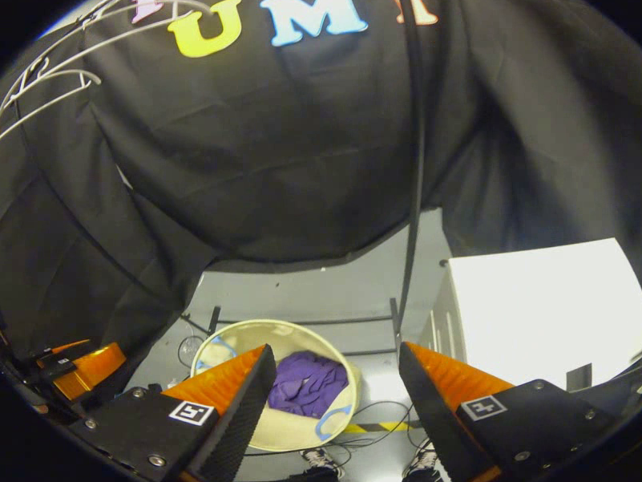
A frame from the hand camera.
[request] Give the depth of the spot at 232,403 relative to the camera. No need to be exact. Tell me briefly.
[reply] Roughly 0.08 m.
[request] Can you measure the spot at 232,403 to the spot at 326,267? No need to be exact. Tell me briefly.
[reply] ~1.09 m
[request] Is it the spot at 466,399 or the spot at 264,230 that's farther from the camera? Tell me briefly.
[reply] The spot at 264,230 is deeper.
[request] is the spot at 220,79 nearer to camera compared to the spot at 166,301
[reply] yes
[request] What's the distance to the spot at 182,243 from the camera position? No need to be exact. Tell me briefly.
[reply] Approximately 1.17 m.
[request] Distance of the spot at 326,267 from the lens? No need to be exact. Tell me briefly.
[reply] About 1.17 m.
